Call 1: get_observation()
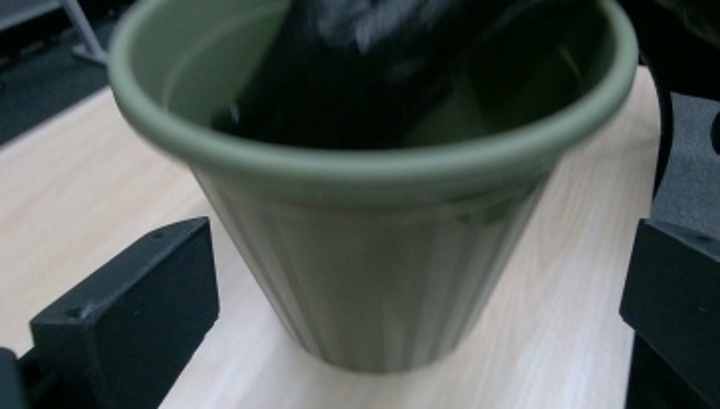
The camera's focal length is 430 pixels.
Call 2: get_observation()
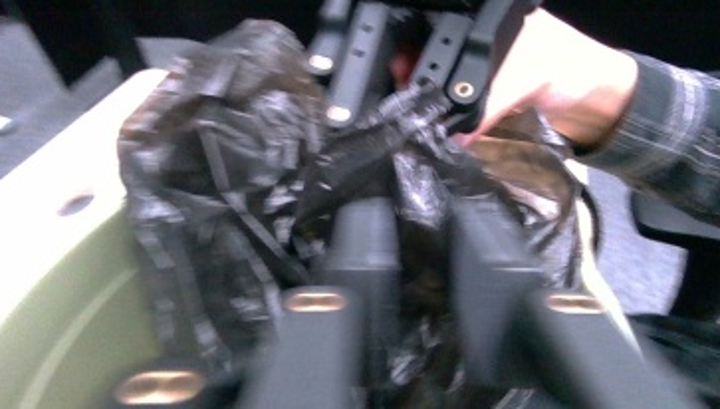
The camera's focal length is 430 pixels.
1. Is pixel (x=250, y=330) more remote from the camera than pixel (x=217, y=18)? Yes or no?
no
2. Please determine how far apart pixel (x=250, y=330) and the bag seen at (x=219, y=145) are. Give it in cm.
5.1 cm
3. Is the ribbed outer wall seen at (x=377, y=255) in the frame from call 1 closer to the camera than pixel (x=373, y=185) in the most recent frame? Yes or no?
no
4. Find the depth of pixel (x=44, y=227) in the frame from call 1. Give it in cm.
38.1 cm
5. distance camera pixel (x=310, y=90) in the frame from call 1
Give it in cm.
18.6 cm
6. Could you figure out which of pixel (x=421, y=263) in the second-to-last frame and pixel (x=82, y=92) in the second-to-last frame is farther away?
pixel (x=82, y=92) in the second-to-last frame
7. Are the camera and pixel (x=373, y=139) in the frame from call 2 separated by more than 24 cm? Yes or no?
no
